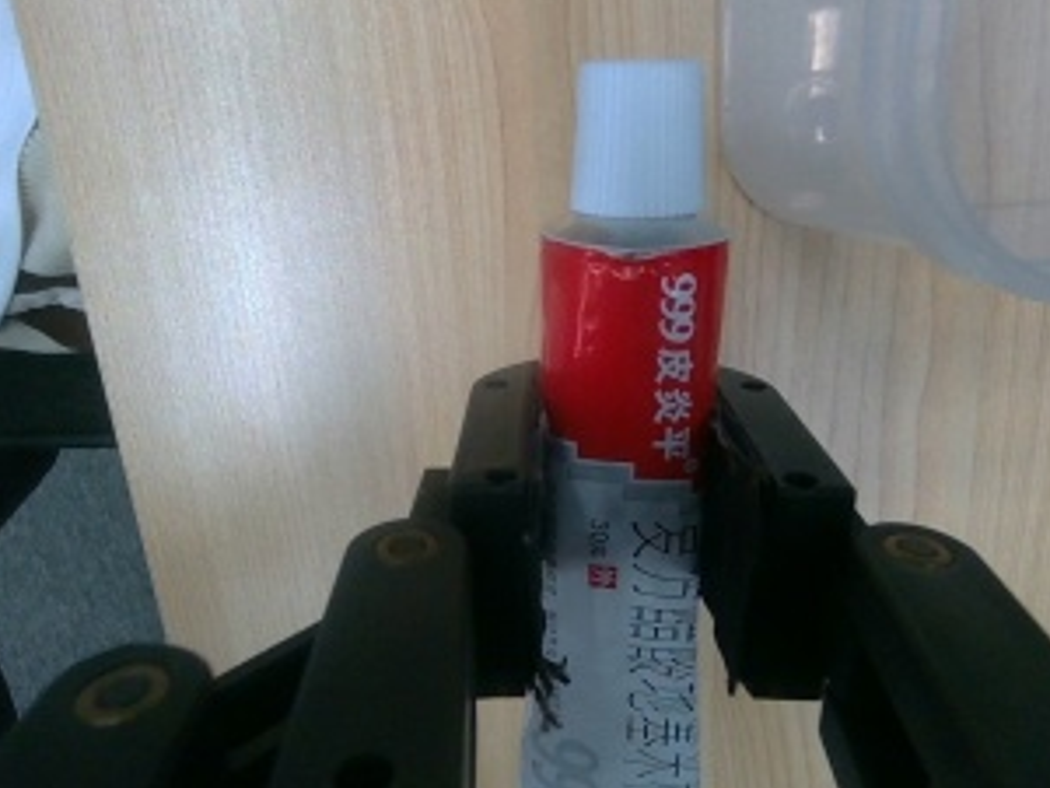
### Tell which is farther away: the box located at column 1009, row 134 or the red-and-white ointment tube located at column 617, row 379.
The box.

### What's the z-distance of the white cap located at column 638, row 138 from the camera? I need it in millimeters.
I'd estimate 83 millimeters.

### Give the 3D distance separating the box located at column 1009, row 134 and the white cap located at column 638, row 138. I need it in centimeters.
The distance is about 18 centimeters.

